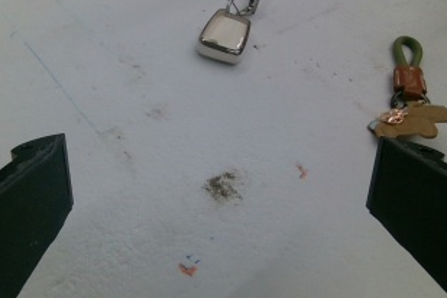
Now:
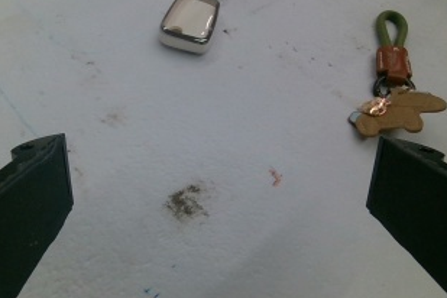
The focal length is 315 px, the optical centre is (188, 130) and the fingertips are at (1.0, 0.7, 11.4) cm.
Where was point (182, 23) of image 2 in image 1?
[218, 37]
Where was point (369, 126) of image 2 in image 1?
[387, 133]
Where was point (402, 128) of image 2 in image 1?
[418, 134]
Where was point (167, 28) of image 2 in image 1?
[205, 39]
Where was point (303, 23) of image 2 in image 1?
[325, 44]
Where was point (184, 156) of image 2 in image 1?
[220, 148]
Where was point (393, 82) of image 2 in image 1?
[409, 97]
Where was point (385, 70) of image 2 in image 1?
[402, 86]
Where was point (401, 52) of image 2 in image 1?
[417, 72]
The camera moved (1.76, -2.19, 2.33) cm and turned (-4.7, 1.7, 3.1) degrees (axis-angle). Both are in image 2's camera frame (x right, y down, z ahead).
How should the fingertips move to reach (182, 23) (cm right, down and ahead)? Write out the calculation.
Same point in image 1: (218, 37)
Lens distortion: small
Without the rotation = (218, 37) rotated by (4.7, -1.7, -3.1) degrees = (203, 7)
Disparity in x = 203 - 182 = 21 px
Pixels from centre = 203 - 188 = 15 px
Depth = (focal length × move right - pixels from centre × move ahead) / disparity = (315 × 1.76 - 15 × 2.33) / 21 = (554.4 - 34.95) / 21 = 519.45 / 21 = 24.7 cm
Right of the camera = (x - centre x) × depth / focal length = (182 - 188) × 24.7 / 315 = -0.5 cm
Down from the camera = (y - centre y) × depth / focal length = (23 - 130) × 24.7 / 315 = -8.4 cm
Offset = (right, down, depth) - fingertips = (-0.5, -8.4, 24.7) - (1.0, 0.7, 11.4) = (-1.5, -9.1, 13.3) cm
Between the fingers? no
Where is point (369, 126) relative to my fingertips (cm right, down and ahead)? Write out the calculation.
Same point in image 1: (387, 133)
Lens distortion: small
Without the rotation = (387, 133) rotated by (4.7, -1.7, -3.1) degrees = (374, 97)
Disparity in y = 97 - 126 = -29 px
Pixels from centre = 97 - 130 = -33 px
Depth = (focal length × move down - pixels from centre × move ahead) / disparity = (315 × (-2.19) - (-33) × 2.33) / (-29) = (-689.85 - (-76.89)) / (-29) = -612.96 / (-29) = 21.1 cm
Right of the camera = (x - centre x) × depth / focal length = (369 - 188) × 21.1 / 315 = 12.1 cm
Down from the camera = (y - centre y) × depth / focal length = (126 - 130) × 21.1 / 315 = -0.3 cm
Offset = (right, down, depth) - fingertips = (12.1, -0.3, 21.1) - (1.0, 0.7, 11.4) = (11.1, -1.0, 9.7) cm
Between the fingers? no
